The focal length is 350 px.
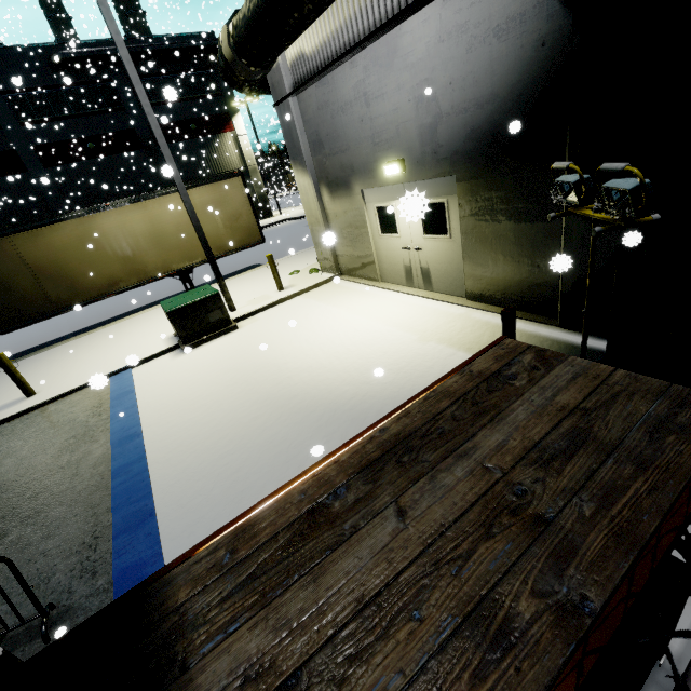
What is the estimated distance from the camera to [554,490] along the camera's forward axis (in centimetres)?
117

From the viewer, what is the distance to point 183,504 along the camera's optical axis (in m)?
4.34

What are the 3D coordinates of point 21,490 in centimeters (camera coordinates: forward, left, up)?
(536, 504, -225)

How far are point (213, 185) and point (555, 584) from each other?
14.9 meters

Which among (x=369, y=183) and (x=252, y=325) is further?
(x=252, y=325)

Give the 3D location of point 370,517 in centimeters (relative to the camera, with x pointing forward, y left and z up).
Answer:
(125, -9, -62)

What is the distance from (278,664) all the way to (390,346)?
19.1 feet

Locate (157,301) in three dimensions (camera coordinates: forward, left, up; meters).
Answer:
(15.27, 8.33, 1.93)

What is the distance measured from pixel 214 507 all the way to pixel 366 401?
246 centimetres

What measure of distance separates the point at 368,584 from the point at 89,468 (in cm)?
614

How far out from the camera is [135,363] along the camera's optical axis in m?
4.43

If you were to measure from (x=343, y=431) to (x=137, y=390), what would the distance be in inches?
209

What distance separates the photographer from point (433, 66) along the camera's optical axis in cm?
575

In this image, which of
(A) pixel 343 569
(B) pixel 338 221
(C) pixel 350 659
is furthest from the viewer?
(B) pixel 338 221

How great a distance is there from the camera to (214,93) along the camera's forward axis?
30.0 meters

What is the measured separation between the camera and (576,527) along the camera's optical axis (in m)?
1.06

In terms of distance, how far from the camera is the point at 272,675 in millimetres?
919

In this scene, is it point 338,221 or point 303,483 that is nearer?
point 303,483

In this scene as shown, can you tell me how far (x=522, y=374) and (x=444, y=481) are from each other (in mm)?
764

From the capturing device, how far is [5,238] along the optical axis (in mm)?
10414

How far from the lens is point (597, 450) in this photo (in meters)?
1.27

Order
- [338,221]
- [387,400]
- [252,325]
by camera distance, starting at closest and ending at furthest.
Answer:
1. [387,400]
2. [252,325]
3. [338,221]
